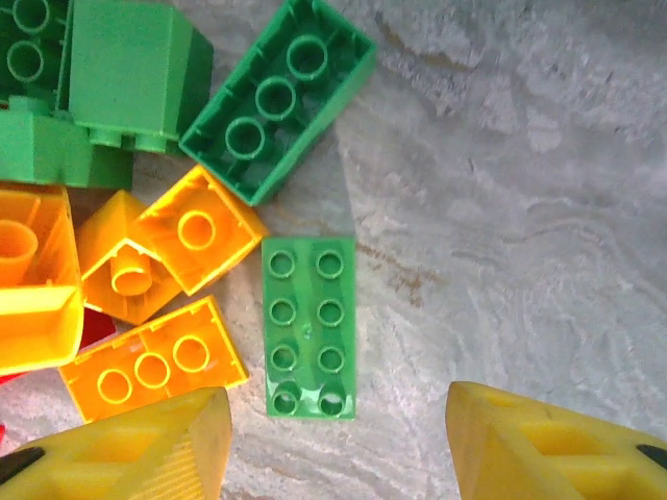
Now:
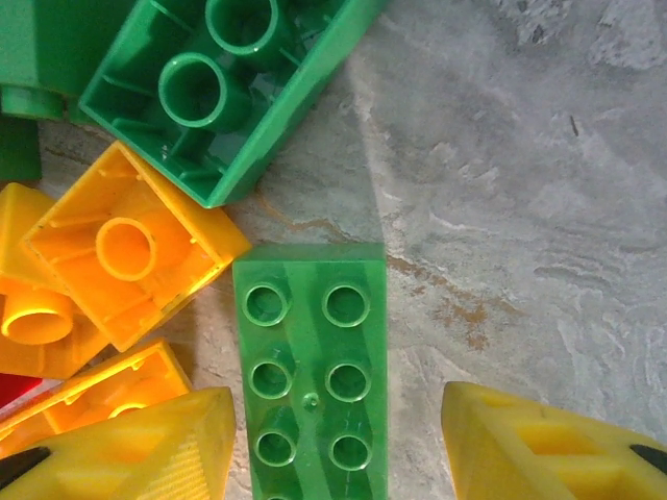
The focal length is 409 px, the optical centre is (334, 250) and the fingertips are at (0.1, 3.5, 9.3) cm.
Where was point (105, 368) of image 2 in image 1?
[172, 310]
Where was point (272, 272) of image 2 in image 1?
[286, 245]
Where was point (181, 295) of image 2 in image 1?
[230, 258]
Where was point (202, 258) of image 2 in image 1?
[244, 236]
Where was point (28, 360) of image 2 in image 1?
[119, 308]
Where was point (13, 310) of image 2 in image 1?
[119, 268]
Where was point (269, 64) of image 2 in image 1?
[289, 124]
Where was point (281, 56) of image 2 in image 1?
[296, 120]
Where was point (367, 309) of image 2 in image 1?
[342, 266]
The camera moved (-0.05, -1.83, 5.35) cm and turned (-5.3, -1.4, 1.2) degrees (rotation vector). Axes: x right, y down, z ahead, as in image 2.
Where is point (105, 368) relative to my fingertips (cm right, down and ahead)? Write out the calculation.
Match in image 1: (172, 310)
Lens distortion: small
Without the rotation = (172, 310) rotated by (5.3, 1.4, -1.2) degrees = (186, 275)
Disparity in y = 275 - 368 = -93 px
Pixels from centre = 275 - 250 = 25 px
Depth = (focal length × move down - pixels from centre × move ahead) / disparity = (409 × (-1.83) - 25 × 5.35) / (-93) = (-748.47 - 133.75) / (-93) = -882.22 / (-93) = 9.5 cm
Right of the camera = (x - centre x) × depth / focal length = (105 - 334) × 9.5 / 409 = -5.3 cm
Down from the camera = (y - centre y) × depth / focal length = (368 - 250) × 9.5 / 409 = 2.7 cm
From the fingertips = (right, down, depth) - fingertips = (-5.3, 2.7, 9.5) - (0.1, 3.5, 9.3) = (-5.4, -0.8, 0.2) cm
If I closed now, would that point be between the fingertips? no
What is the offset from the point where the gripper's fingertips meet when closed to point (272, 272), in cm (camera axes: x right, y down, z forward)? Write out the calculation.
Match in image 1: (286, 245)
Lens distortion: small
Without the rotation = (286, 245) rotated by (5.3, 1.4, -1.2) degrees = (295, 208)
Disparity in y = 208 - 272 = -64 px
Pixels from centre = 208 - 250 = -42 px
Depth = (focal length × move down - pixels from centre × move ahead) / disparity = (409 × (-1.83) - (-42) × 5.35) / (-64) = (-748.47 - (-224.7)) / (-64) = -523.77 / (-64) = 8.2 cm
Right of the camera = (x - centre x) × depth / focal length = (272 - 334) × 8.2 / 409 = -1.2 cm
Down from the camera = (y - centre y) × depth / focal length = (272 - 250) × 8.2 / 409 = 0.4 cm
From the fingertips = (right, down, depth) - fingertips = (-1.2, 0.4, 8.2) - (0.1, 3.5, 9.3) = (-1.3, -3.1, -1.1) cm
If I closed now, would that point be between the fingertips? no
